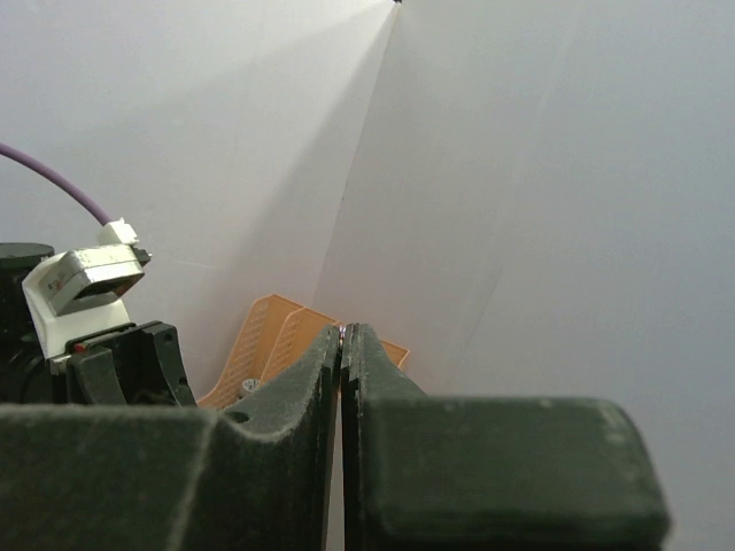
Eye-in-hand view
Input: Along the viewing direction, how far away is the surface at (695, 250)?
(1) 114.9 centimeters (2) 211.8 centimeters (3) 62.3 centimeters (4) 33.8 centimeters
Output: (3)
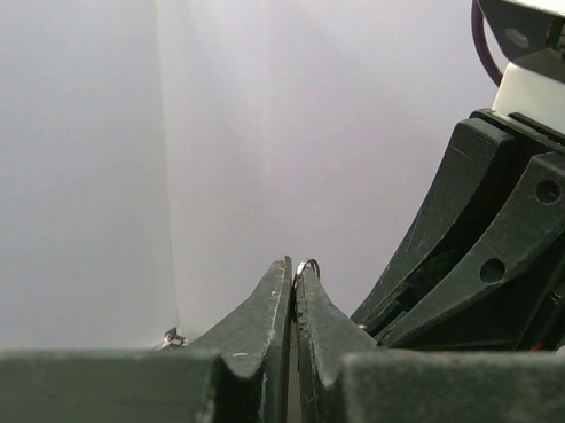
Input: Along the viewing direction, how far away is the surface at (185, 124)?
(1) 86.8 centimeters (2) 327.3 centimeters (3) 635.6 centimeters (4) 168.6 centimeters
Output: (1)
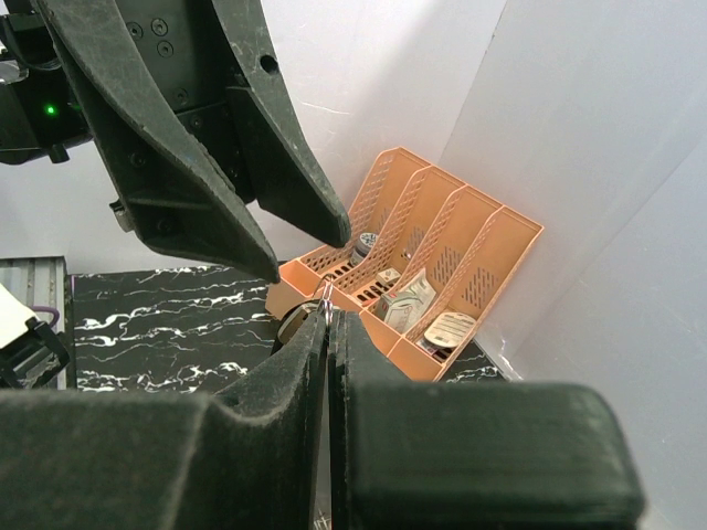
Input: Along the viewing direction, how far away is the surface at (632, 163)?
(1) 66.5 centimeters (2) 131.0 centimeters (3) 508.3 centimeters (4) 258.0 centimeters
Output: (1)
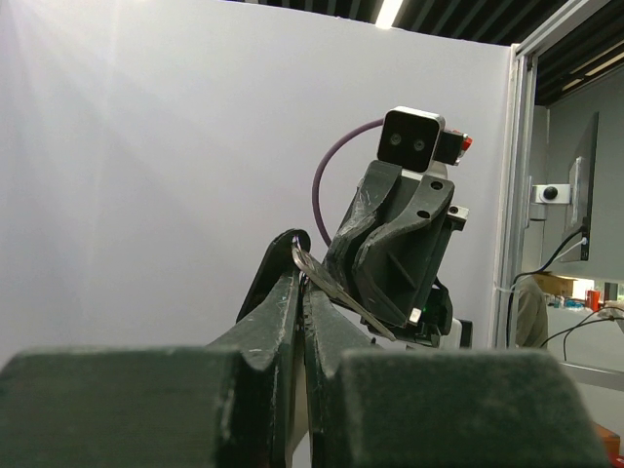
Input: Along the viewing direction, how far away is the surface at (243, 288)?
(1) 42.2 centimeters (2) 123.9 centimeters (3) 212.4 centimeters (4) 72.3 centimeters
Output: (4)
